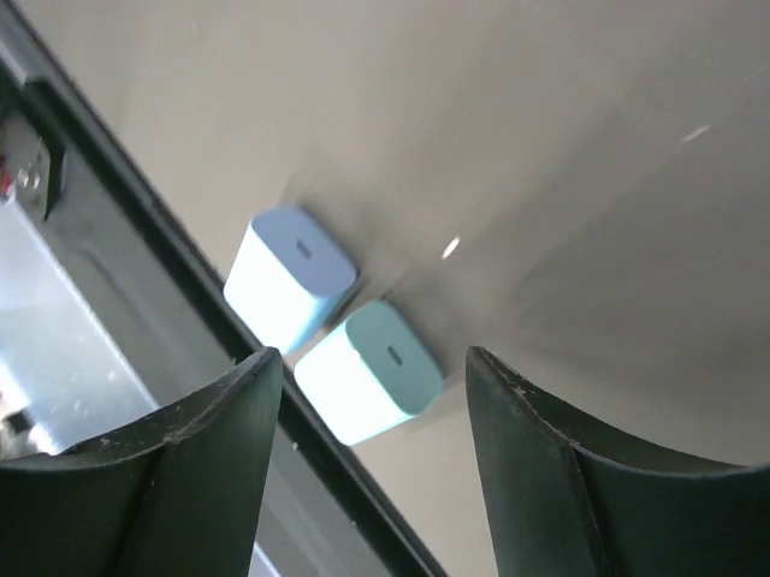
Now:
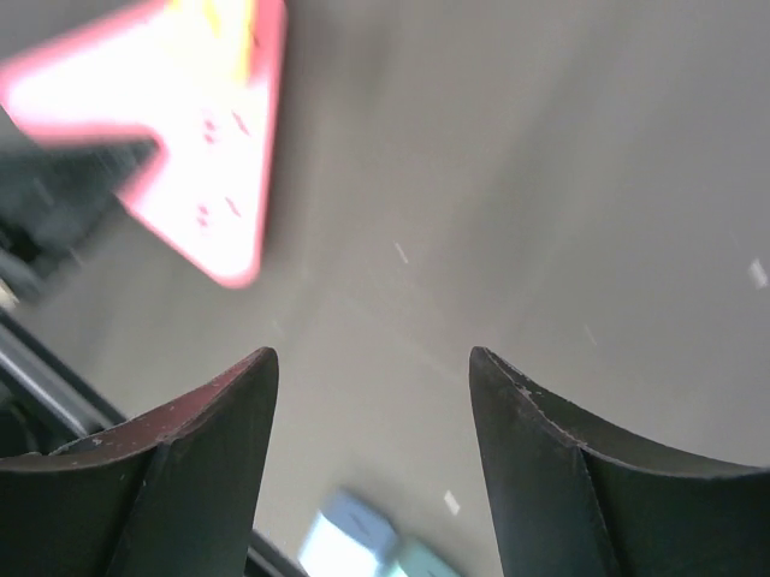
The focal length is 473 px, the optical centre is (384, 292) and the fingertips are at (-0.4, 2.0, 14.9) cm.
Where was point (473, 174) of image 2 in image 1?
out of view
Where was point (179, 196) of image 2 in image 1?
out of view
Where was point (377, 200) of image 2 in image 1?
out of view
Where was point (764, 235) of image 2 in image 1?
out of view
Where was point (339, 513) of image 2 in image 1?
[280, 233]
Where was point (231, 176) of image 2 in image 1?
out of view
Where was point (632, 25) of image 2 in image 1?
out of view
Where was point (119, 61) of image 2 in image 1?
out of view
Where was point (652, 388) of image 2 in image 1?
out of view
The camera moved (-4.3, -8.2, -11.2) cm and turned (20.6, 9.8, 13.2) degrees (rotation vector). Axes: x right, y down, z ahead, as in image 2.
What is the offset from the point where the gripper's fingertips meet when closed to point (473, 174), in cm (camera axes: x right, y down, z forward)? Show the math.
In image 1: out of view, so can't triangulate
Depth by eye ≈ 22.6 cm
Right of the camera = (x - centre x) × depth / focal length = (473 - 384) × 22.6 / 473 = 4.3 cm
Down from the camera = (y - centre y) × depth / focal length = (174 - 292) × 22.6 / 473 = -5.6 cm
Offset = (right, down, depth) - fingertips = (4.3, -5.6, 22.6) - (-0.4, 2.0, 14.9) = (4.7, -7.6, 7.7) cm
Between the fingers? no
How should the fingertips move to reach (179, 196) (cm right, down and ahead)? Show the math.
In image 1: out of view, so can't triangulate
Depth by eye ≈ 23.6 cm
Right of the camera = (x - centre x) × depth / focal length = (179 - 384) × 23.6 / 473 = -10.2 cm
Down from the camera = (y - centre y) × depth / focal length = (196 - 292) × 23.6 / 473 = -4.8 cm
Offset = (right, down, depth) - fingertips = (-10.2, -4.8, 23.6) - (-0.4, 2.0, 14.9) = (-9.8, -6.8, 8.7) cm
Between the fingers? no
